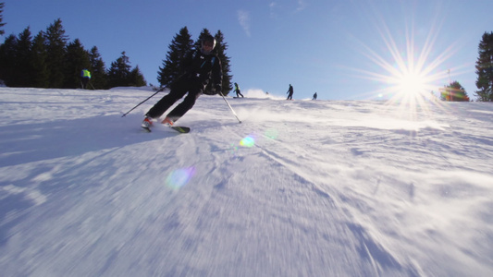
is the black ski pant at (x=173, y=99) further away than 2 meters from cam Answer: yes
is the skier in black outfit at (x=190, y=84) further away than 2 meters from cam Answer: yes
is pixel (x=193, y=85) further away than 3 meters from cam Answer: yes
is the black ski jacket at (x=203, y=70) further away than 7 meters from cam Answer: no
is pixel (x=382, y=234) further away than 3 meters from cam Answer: no
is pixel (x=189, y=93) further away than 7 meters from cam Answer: no
